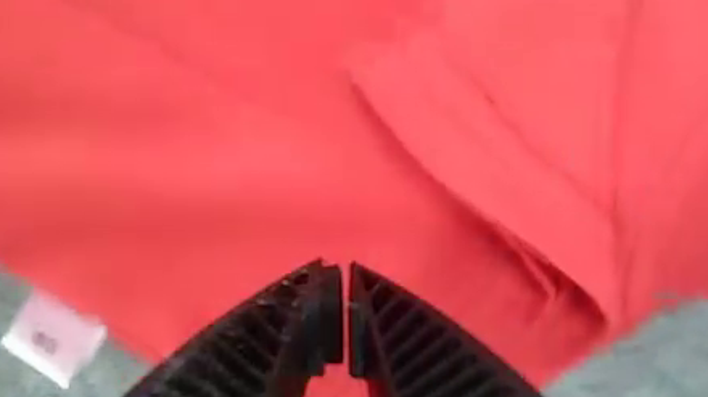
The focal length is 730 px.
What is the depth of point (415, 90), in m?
0.159
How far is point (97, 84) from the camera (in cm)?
15.9
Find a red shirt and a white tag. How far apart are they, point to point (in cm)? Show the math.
Red shirt: pixel (282, 52), depth ≈ 15.9 cm
White tag: pixel (49, 336), depth ≈ 18.4 cm
Difference in the image plane ≈ 9.1 cm
Depth difference = 18.4 - 15.9 = 2.5 cm
Straight-line distance = √(difference in the image plane² + depth difference²) = √(9.1² + 2.5²) = 9.4 cm
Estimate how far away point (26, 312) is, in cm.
18.2
